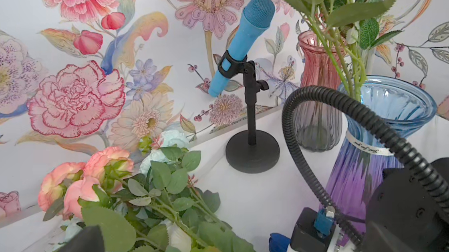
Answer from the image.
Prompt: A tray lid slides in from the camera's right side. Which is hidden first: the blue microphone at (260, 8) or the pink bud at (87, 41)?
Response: the blue microphone

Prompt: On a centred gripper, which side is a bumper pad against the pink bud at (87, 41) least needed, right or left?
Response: right

